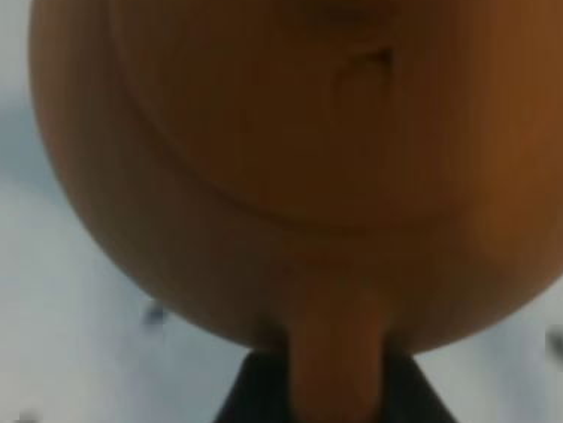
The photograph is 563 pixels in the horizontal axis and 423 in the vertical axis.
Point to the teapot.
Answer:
(344, 68)

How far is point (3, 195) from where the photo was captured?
292mm

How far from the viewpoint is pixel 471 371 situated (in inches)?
9.90

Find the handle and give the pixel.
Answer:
(336, 398)

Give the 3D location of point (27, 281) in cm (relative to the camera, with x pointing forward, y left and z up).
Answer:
(29.1, 8.0, -2.2)

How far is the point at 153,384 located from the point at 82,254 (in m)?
0.045

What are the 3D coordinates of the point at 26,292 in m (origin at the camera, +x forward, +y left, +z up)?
(0.291, 0.080, -0.025)

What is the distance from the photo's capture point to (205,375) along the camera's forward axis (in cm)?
27.3

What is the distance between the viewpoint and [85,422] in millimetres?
288

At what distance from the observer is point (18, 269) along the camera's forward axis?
11.47 inches

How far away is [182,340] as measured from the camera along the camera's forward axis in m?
0.275

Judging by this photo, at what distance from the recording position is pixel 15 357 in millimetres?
294

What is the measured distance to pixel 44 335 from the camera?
0.291 m
